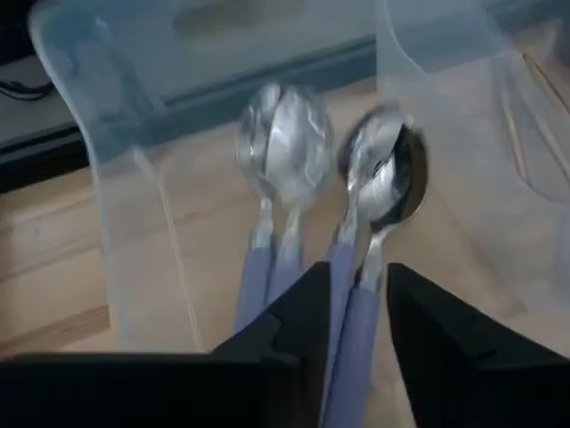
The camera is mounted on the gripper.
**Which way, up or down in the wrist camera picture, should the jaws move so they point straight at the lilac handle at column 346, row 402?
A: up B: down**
B

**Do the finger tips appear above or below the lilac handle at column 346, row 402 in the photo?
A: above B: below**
A

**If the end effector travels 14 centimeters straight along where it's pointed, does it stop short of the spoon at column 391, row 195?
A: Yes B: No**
B

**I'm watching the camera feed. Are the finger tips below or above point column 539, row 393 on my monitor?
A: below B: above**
B

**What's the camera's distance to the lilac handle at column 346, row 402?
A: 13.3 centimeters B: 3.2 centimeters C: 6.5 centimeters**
A

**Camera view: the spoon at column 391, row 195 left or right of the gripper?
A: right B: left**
A

